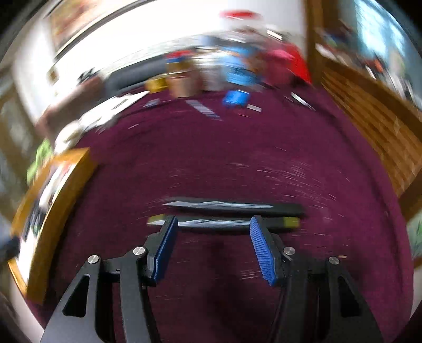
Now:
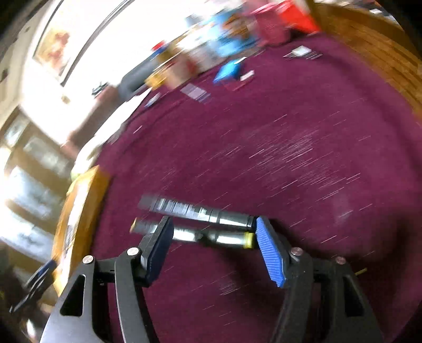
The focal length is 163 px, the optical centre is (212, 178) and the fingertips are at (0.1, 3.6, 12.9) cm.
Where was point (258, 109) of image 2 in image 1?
[263, 136]
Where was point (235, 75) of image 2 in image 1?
[243, 103]
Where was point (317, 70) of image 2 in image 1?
[309, 115]
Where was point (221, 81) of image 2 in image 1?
[229, 105]
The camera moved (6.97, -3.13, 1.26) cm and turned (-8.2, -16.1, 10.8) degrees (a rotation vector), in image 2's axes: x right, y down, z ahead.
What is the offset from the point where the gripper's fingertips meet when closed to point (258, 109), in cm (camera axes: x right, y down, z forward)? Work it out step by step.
In image 1: (263, 136)
Lens distortion: small
With the camera's turn undone = (263, 136) rotated by (8.2, 16.1, -10.8) degrees = (311, 86)
Disparity in x = 311 − 258 = 53 px
Pixels from centre = 311 − 212 = 99 px
Depth = (focal length × move right − pixels from centre × move ahead) ÷ disparity = (163 × 6.97 − 99 × 1.26) ÷ 53 = (1136.11 − 124.74) ÷ 53 = 1011.37 ÷ 53 = 19.1 cm
Right of the camera ≈ 6.1 cm
Down from the camera ≈ -9.1 cm
Offset = (right, down, depth) − fingertips = (6.1, -9.1, 19.1) − (0.1, 3.6, 12.9) = (6.0, -12.7, 6.2) cm
Between the fingers? no
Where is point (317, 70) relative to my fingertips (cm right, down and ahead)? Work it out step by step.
In image 1: (309, 115)
Lens distortion: too large to triangulate
Estimated depth ≈ 17.3 cm
Right of the camera ≈ 16.7 cm
Down from the camera ≈ -17.2 cm
Offset = (right, down, depth) − fingertips = (16.7, -17.2, 17.3) − (0.1, 3.6, 12.9) = (16.6, -20.8, 4.4) cm
Between the fingers? no
